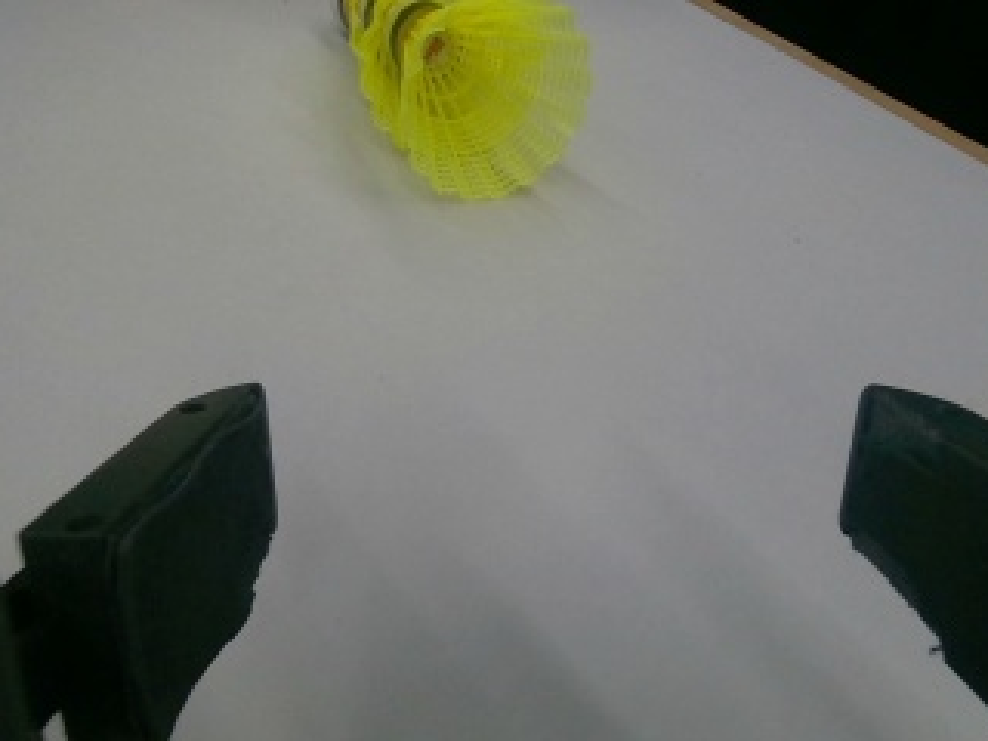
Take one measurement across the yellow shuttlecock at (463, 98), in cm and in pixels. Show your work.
True size: about 7.1 cm
Endpoints: (372, 98), (585, 98)
Size in the image = 585 - 372 = 213 px
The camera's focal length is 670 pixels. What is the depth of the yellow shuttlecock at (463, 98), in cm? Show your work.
Distance = focal length * true size / size in the image = 670 * 7.1 / 213 = 22.3 cm
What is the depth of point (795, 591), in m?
0.149
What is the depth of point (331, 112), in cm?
24.4
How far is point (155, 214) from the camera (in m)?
0.187
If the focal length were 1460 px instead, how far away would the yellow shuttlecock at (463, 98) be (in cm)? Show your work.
Distance = focal length * true size / size in the image = 1460 * 7.1 / 213 = 48.7 cm
